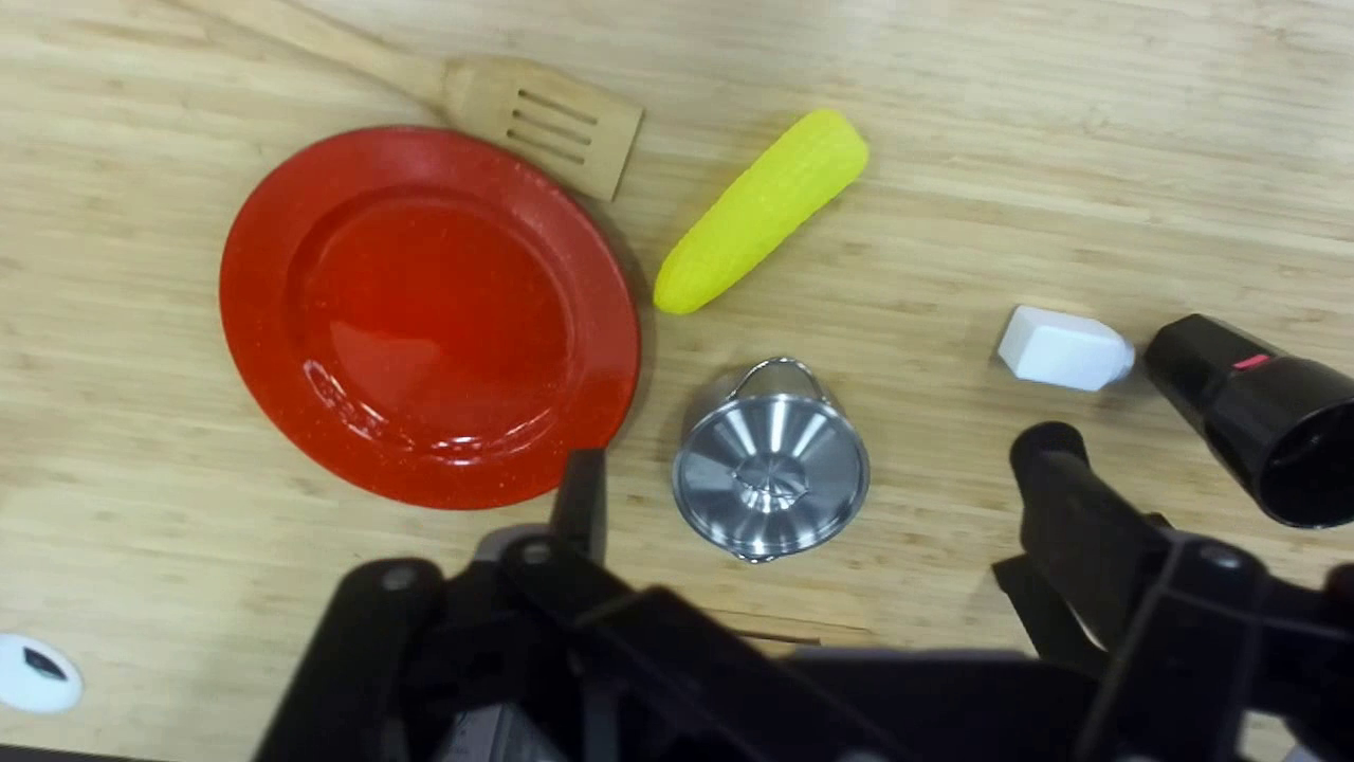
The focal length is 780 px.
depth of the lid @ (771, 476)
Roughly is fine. 476 mm
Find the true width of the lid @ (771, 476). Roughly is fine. 122 mm
